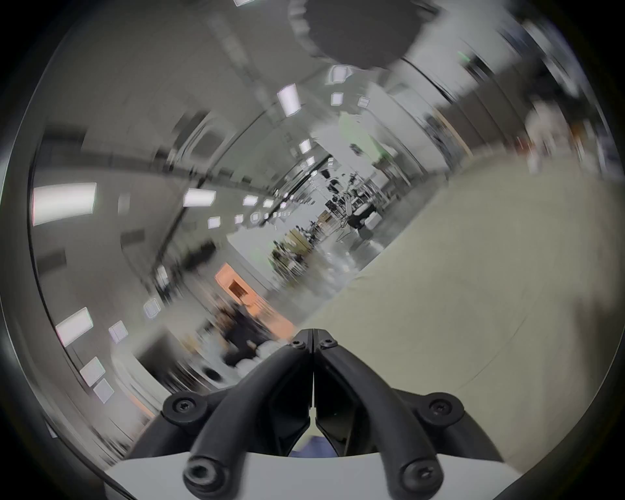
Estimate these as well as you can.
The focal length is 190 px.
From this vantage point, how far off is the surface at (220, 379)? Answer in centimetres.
192.9 centimetres

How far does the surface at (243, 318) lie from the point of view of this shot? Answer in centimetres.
214.2 centimetres

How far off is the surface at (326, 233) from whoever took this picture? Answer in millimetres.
6133 millimetres

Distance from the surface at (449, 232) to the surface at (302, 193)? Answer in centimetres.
592.0 centimetres

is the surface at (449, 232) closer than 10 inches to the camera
no

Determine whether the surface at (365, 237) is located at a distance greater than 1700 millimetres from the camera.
yes

